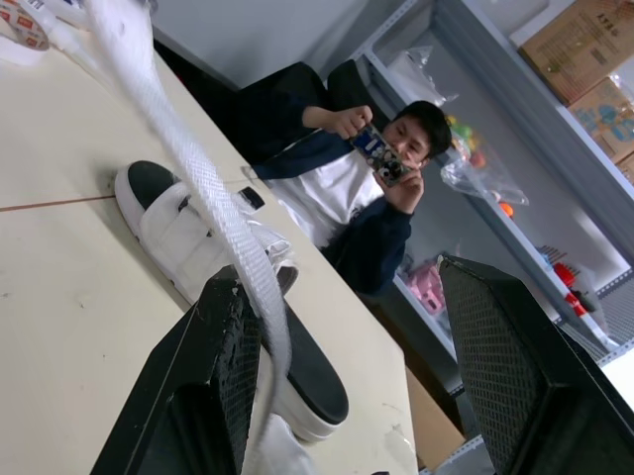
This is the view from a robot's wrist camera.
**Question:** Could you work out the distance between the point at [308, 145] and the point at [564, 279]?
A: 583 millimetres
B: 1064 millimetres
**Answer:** B: 1064 millimetres

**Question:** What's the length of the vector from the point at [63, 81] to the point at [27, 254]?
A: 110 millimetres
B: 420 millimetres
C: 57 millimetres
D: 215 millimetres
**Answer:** D: 215 millimetres

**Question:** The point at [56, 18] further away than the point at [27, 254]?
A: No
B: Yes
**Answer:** B: Yes

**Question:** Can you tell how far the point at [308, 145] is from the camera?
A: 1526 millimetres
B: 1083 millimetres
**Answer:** B: 1083 millimetres

